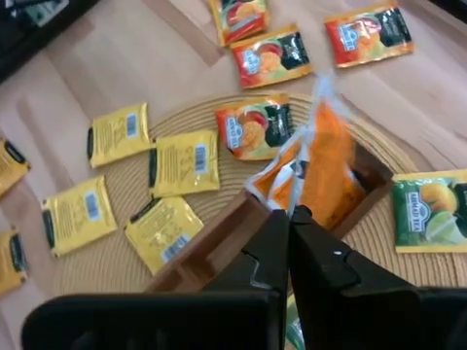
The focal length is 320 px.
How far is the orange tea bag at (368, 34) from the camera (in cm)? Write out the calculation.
Real size: about 7.3 cm
Opposite edges: (332, 45), (405, 24)
Size in the image = sqrt((405 - 332)^2 + (45 - 24)^2) = 76 px
Distance from the camera = focal length * real size / size in the image = 320 * 7.3 / 76 = 30.7 cm
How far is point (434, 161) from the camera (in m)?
0.273
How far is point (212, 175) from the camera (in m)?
0.305
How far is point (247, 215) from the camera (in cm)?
27.5
